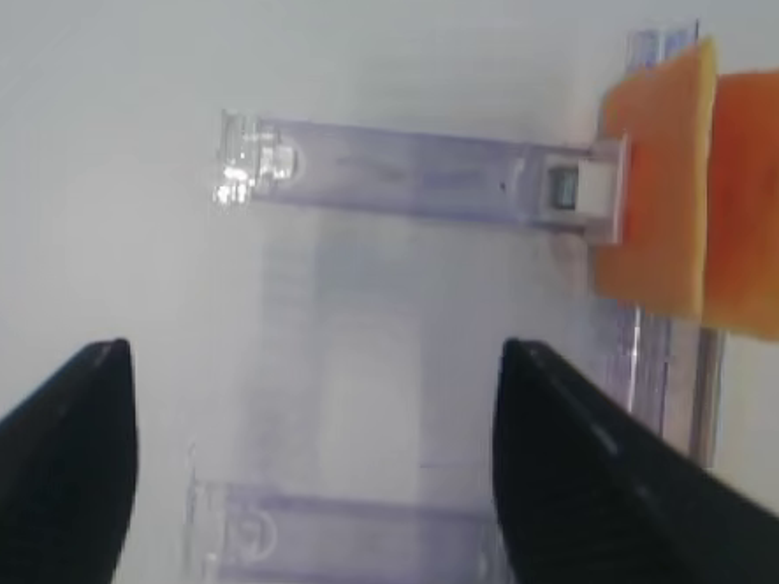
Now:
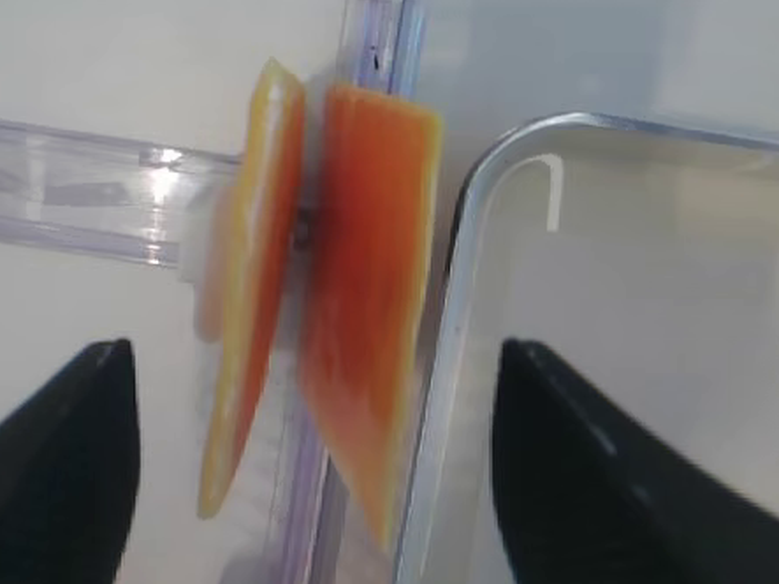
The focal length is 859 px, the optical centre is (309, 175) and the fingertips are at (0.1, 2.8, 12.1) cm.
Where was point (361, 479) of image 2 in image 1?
[756, 306]
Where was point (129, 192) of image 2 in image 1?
[486, 176]
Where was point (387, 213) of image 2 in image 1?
[765, 135]
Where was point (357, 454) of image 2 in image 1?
[744, 295]
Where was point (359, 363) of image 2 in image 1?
[738, 239]
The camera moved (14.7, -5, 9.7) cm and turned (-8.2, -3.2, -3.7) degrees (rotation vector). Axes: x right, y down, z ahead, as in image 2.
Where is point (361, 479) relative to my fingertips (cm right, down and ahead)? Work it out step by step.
Match in image 1: (756, 306)
Lens distortion: small
Corrected for the turn = (756, 306) rotated by (8.2, 3.2, 3.7) degrees = (806, 215)
Parallax in x = 806 - 361 = 445 px
Pixels from centre = 806 - 309 = 497 px
Depth = (focal length * move right - pixels from centre * move ahead) / parallax = (859 * 14.7 - 497 * 9.7) / 445 = (12627.3 - 4820.9) / 445 = 7806.4 / 445 = 17.5 cm
Right of the camera = (x - centre x) * depth / focal length = (361 - 309) * 17.5 / 859 = 1.1 cm
Down from the camera = (y - centre y) * depth / focal length = (479 - 175) * 17.5 / 859 = 6.2 cm
Offset = (right, down, depth) - fingertips = (1.1, 6.2, 17.5) - (0.1, 2.8, 12.1) = (1.0, 3.4, 5.4) cm
Between the fingers? no
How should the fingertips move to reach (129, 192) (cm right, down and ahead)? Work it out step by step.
Match in image 1: (486, 176)
Lens distortion: small
Corrected for the turn = (486, 176) rotated by (8.2, 3.2, 3.7) degrees = (542, 65)
Parallax in x = 542 - 129 = 413 px
Pixels from centre = 542 - 309 = 233 px
Depth = (focal length * move right - pixels from centre * move ahead) / parallax = (859 * 14.7 - 233 * 9.7) / 413 = (12627.3 - 2260.1) / 413 = 10367.2 / 413 = 25.1 cm
Right of the camera = (x - centre x) * depth / focal length = (129 - 309) * 25.1 / 859 = -5.3 cm
Down from the camera = (y - centre y) * depth / focal length = (192 - 175) * 25.1 / 859 = 0.5 cm
Offset = (right, down, depth) - fingertips = (-5.3, 0.5, 25.1) - (0.1, 2.8, 12.1) = (-5.4, -2.3, 13.0) cm
Between the fingers? no
